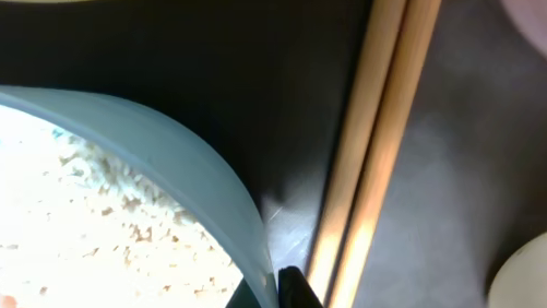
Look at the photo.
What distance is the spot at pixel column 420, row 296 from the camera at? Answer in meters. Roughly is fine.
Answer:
approximately 0.13 m
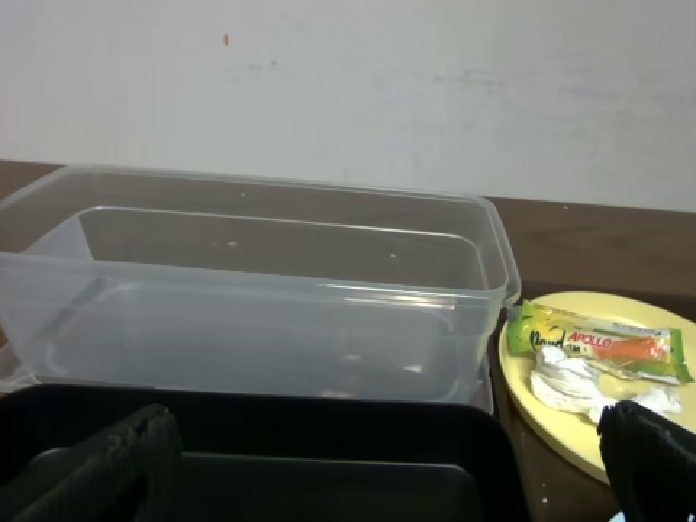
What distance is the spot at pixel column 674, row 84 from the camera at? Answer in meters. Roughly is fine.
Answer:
approximately 0.50 m
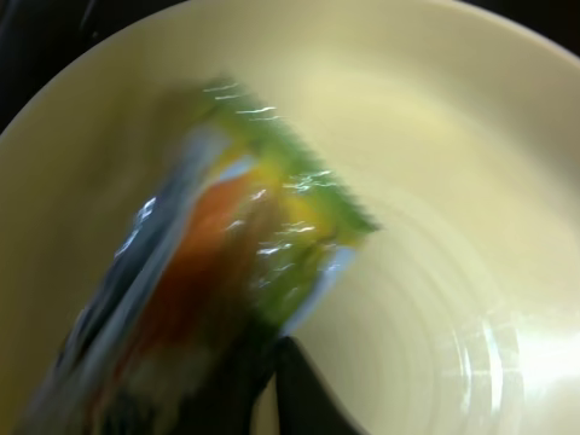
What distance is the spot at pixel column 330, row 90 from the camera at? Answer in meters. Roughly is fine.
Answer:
approximately 0.09 m
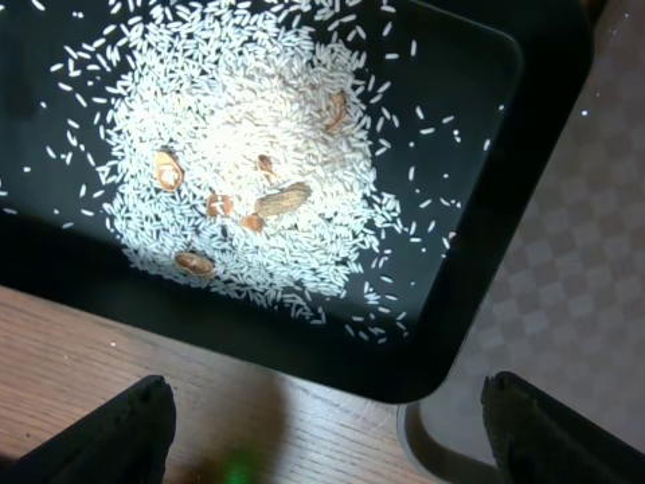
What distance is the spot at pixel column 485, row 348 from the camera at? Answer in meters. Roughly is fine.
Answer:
approximately 0.24 m
